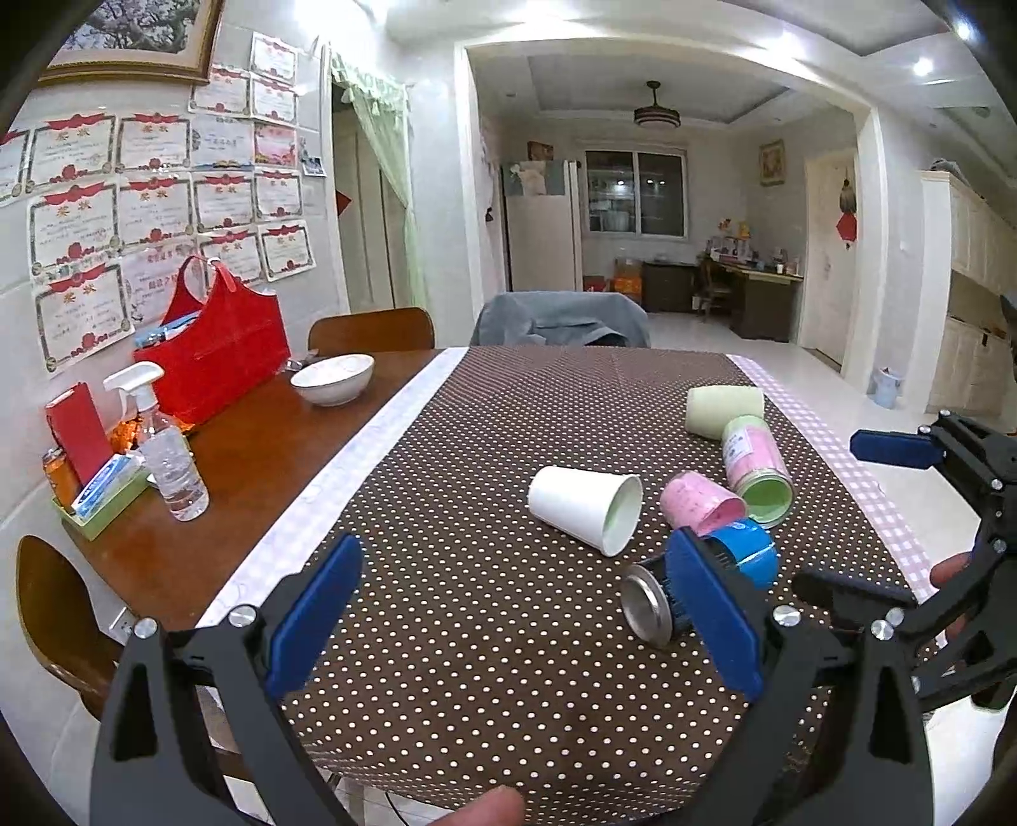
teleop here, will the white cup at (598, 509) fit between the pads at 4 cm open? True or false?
false
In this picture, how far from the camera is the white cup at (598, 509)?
30.1 cm
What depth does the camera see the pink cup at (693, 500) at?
30.6 cm
